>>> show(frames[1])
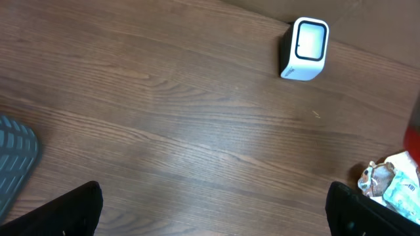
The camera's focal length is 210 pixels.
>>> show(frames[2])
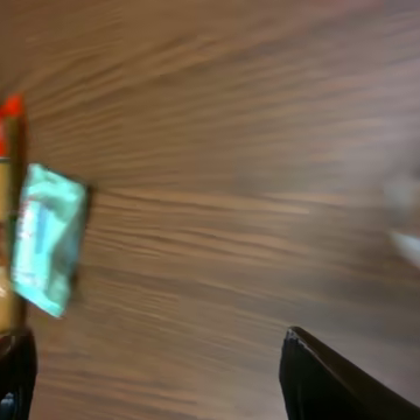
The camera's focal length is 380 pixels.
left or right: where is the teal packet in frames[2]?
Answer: left
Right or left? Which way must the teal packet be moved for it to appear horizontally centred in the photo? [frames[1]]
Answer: left
